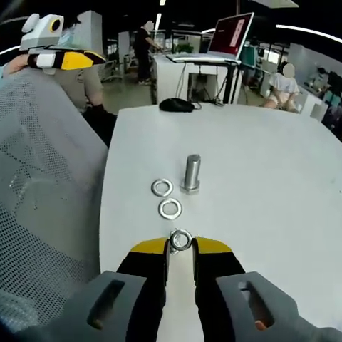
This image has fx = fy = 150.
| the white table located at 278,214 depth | 21.0 centimetres |
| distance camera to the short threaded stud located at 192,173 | 21.2 centimetres |
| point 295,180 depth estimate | 26.1 centimetres |
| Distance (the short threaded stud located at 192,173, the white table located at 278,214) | 17.6 centimetres |
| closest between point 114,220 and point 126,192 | point 114,220 |
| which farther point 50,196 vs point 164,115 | point 164,115 |
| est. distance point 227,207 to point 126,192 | 16.8 centimetres |
